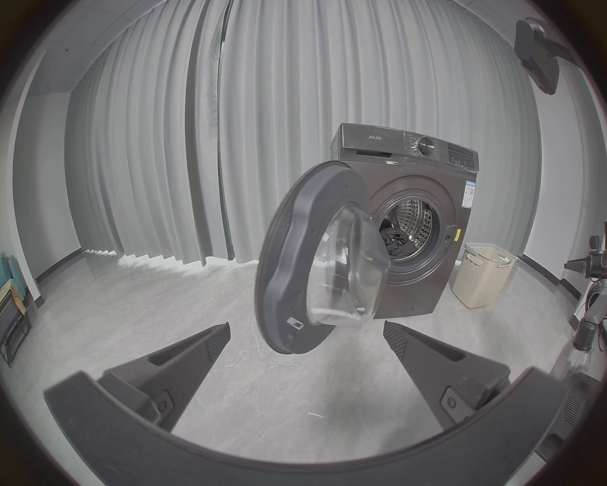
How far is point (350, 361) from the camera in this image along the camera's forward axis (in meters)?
0.563

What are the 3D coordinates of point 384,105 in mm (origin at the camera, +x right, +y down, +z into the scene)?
(510, -855, 759)

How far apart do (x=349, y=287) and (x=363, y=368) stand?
1.666ft

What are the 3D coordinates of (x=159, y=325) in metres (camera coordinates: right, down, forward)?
(-0.779, 0.451, 0.655)

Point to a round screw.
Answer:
(163, 404)

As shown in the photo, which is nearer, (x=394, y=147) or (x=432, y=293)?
(x=394, y=147)

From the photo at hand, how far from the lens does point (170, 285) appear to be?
0.981m

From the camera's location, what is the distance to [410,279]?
64.0 centimetres

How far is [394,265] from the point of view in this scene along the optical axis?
63.6cm

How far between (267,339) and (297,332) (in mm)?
55

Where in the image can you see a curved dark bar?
(95, 431)

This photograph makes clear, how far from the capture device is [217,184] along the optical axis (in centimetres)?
100.1

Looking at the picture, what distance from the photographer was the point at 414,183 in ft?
1.605

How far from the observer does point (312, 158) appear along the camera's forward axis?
0.971 metres

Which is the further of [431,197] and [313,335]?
[431,197]

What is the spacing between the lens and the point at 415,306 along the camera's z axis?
698mm

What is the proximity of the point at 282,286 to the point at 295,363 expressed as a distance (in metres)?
0.549

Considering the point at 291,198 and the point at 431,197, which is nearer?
the point at 291,198

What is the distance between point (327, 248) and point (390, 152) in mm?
421
